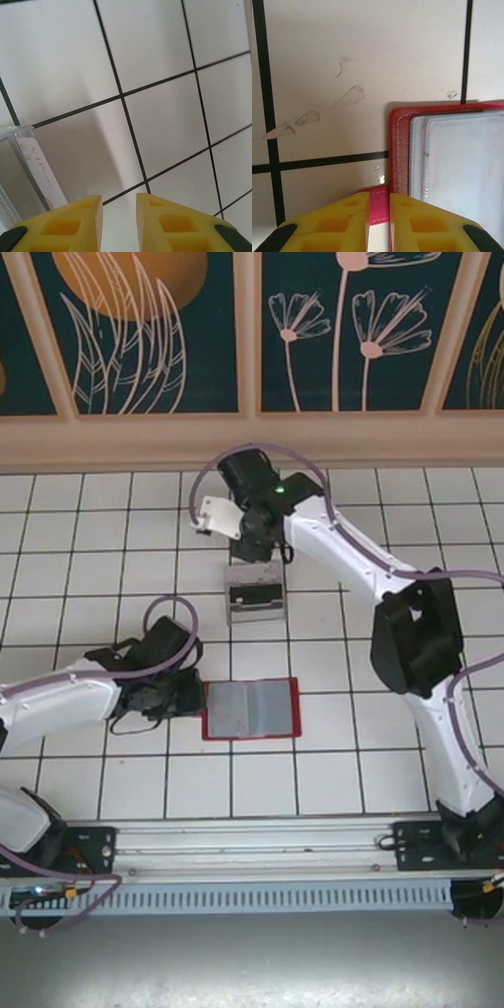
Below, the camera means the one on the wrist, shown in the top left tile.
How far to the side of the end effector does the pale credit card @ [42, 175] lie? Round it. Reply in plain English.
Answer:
The sideways correction needed to align the end effector with the pale credit card @ [42, 175] is 5 cm to the left.
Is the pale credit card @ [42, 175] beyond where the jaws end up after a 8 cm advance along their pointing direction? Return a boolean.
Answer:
False
